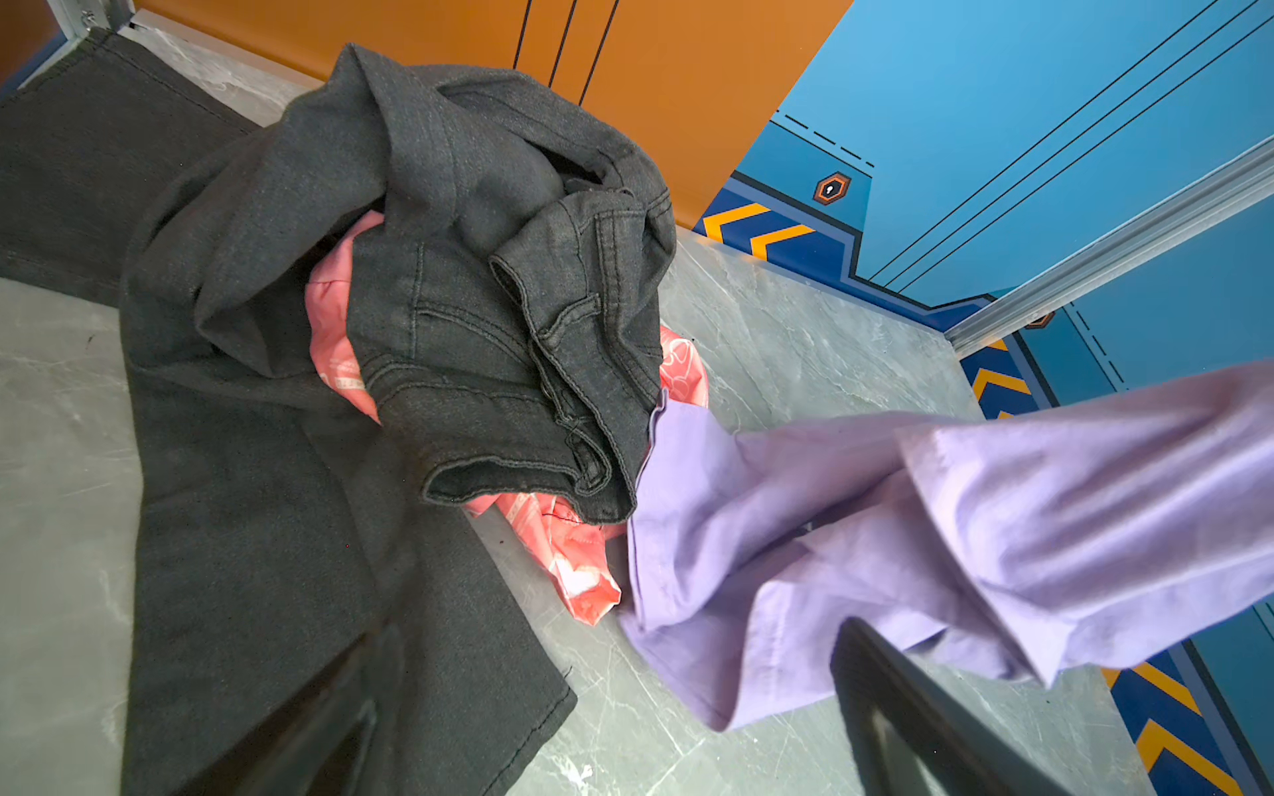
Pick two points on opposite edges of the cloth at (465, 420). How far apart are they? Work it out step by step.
Actual size: about 29.8 cm
Edge pixels: (134, 420), (646, 421)
Size in the image = sqrt((646 - 134)^2 + (421 - 420)^2) = 512 px
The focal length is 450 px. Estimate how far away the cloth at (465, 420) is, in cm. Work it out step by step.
Depth = focal length * actual size / size in the image = 450 * 29.8 / 512 = 26.2 cm
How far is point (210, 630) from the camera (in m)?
0.235
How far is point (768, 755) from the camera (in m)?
0.338
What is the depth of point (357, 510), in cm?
25.9
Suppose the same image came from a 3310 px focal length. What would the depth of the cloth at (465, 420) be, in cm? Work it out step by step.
Depth = focal length * actual size / size in the image = 3310 * 29.8 / 512 = 192.7 cm
